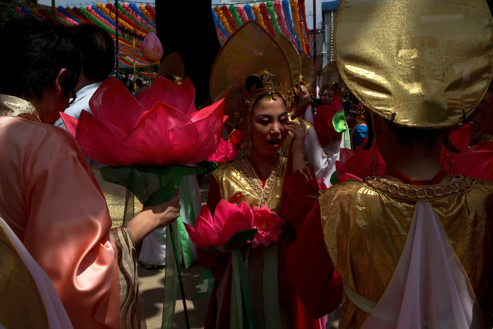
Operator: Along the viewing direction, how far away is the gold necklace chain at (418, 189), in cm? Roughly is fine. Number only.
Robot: 112
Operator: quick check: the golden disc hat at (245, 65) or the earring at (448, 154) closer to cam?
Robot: earring
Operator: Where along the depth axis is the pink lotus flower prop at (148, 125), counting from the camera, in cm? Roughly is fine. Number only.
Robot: 117
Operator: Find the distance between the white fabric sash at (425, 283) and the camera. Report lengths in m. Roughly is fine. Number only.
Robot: 1.11
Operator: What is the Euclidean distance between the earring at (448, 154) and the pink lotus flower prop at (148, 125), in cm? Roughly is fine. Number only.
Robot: 68
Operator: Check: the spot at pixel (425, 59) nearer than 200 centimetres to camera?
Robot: yes
